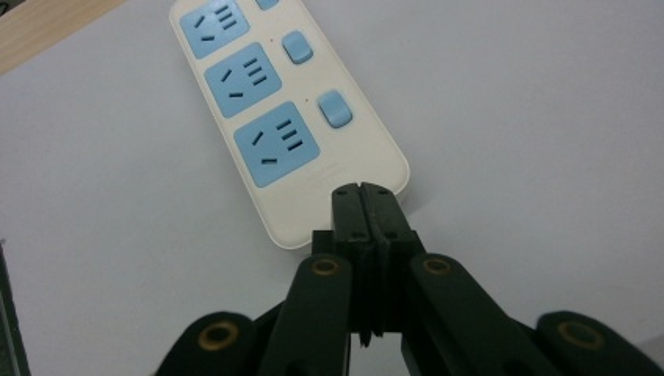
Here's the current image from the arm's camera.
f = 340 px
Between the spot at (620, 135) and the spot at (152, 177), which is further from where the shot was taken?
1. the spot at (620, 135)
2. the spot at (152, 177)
2
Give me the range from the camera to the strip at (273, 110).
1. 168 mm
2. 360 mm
1
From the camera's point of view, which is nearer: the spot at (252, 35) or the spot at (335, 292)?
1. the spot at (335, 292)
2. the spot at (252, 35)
1
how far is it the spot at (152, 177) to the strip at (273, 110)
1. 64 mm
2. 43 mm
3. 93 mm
3
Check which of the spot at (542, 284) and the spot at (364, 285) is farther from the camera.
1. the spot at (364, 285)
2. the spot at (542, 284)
2
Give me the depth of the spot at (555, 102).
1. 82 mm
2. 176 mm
2
